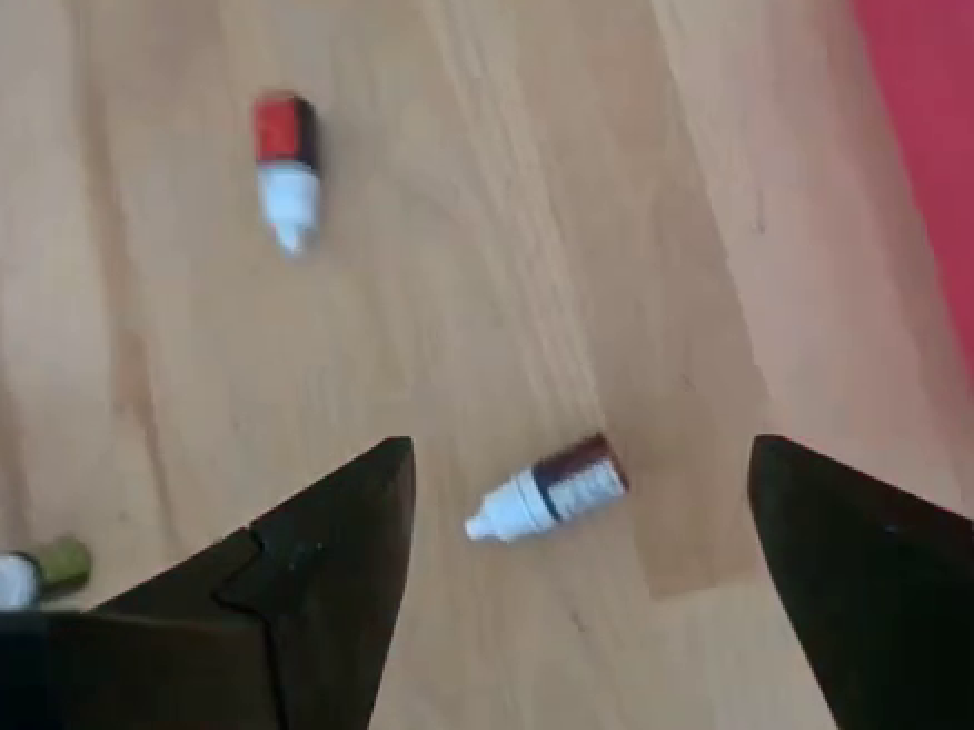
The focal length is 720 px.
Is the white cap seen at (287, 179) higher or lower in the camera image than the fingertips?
In the camera image, the white cap seen at (287, 179) appears higher than the fingertips.

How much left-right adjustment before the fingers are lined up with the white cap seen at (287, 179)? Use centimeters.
The lateral move that lines the hand up with the white cap seen at (287, 179) is 7.8 centimeters to the left.

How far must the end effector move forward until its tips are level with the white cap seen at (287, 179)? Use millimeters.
Measured along the approach axis, the fingertips are short of the white cap seen at (287, 179) by 125 millimeters.

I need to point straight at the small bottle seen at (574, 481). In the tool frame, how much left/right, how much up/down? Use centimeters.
The sideways and vertical offset from the gripper's axis to the small bottle seen at (574, 481) is 0.7 centimeters to the right and 5.0 centimeters down.

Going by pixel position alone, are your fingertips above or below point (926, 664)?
The fingertips appear above point (926, 664) in the image.

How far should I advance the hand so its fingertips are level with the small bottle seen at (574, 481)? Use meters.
Along the tool axis, the small bottle seen at (574, 481) sits beyond the tool tip by 0.077 meters.

